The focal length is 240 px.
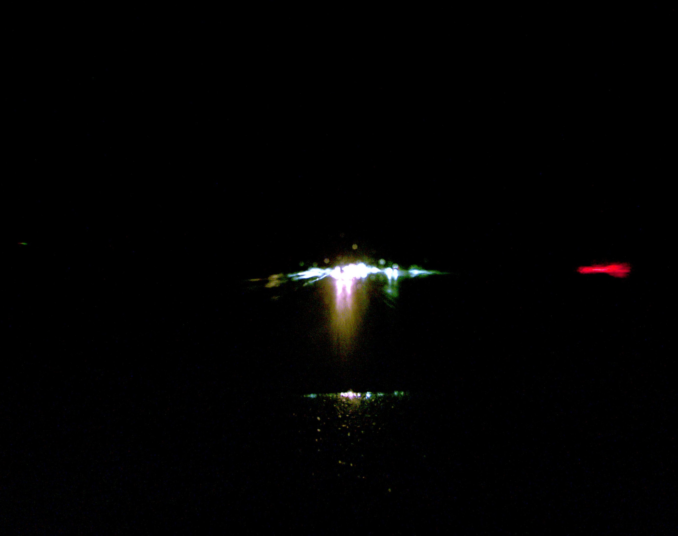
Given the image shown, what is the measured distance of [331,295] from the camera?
1464 cm

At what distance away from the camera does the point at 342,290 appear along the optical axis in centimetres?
1736

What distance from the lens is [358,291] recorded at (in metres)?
16.9

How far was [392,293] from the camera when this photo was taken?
1475 cm

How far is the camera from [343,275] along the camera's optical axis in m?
34.0

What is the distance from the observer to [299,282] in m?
25.5

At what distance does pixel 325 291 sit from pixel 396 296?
5921 millimetres

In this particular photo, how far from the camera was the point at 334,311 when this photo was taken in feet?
30.6

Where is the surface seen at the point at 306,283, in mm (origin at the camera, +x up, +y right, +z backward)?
(-1651, -4327, -30892)

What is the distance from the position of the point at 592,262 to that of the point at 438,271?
1632 cm

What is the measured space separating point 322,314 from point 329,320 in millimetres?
1155

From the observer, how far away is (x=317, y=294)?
618 inches

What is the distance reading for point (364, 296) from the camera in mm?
13857

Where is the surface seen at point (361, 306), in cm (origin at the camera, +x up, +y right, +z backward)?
(-155, 93, -1042)

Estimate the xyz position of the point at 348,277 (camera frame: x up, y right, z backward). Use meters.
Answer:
(-0.97, 1.27, -36.24)
